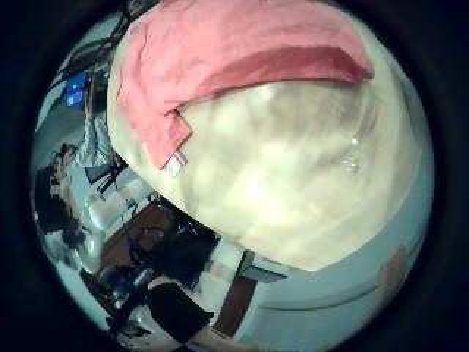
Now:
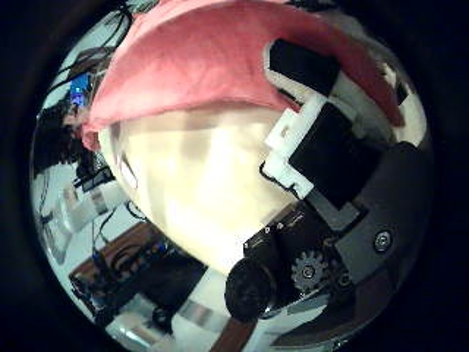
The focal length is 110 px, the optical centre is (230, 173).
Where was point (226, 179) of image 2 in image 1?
[242, 192]
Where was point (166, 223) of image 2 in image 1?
[197, 210]
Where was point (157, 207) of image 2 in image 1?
[192, 200]
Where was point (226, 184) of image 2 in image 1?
[241, 194]
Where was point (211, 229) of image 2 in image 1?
[230, 213]
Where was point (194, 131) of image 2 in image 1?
[227, 169]
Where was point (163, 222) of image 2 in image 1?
[194, 209]
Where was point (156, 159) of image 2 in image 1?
[197, 175]
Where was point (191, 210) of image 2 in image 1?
[219, 203]
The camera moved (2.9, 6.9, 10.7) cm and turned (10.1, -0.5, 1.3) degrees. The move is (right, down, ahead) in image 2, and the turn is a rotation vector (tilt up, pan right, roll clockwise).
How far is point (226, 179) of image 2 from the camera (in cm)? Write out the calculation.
Match in image 1: (242, 192)
Lens distortion: small
Without the rotation = (242, 192) rotated by (-10.1, 0.5, -1.3) degrees = (244, 213)
Disparity in y = 213 - 179 = 34 px
Pixels from centre = 213 - 173 = 40 px
Depth = (focal length · move down - pixels from centre · move ahead) / disparity = (110 · 6.9 - 40 · 10.7) / 34 = (759 - 428) / 34 = 331 / 34 = 9.7 cm
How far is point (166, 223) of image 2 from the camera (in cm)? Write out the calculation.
Match in image 1: (197, 210)
Lens distortion: too large to triangulate
Estimated depth ≈ 18.2 cm
